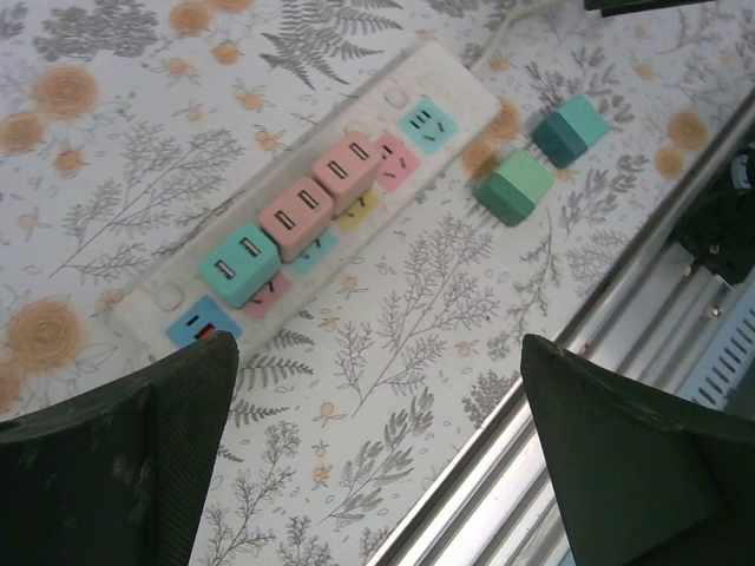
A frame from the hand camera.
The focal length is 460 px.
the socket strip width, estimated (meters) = 0.079
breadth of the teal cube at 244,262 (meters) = 0.040
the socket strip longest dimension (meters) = 0.301
